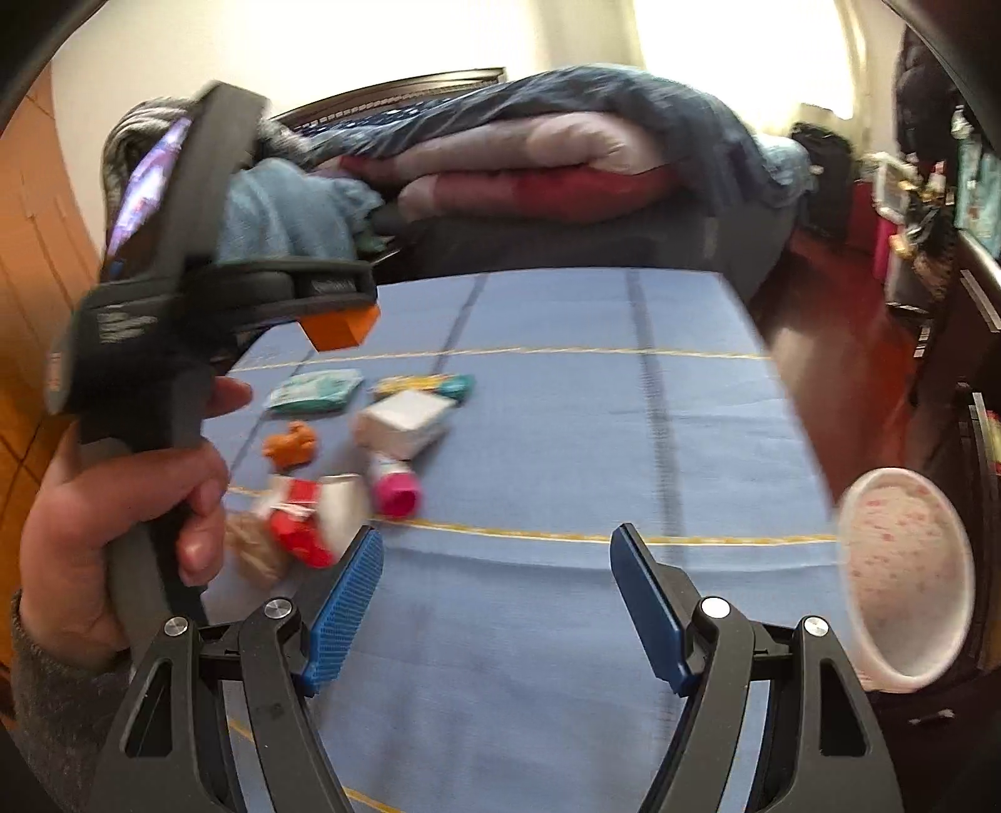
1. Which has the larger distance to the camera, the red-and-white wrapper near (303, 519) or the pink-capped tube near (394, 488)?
The pink-capped tube
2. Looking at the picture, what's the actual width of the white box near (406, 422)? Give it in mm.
54 mm
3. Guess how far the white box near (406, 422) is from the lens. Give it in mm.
217 mm
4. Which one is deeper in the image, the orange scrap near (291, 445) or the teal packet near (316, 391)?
The teal packet
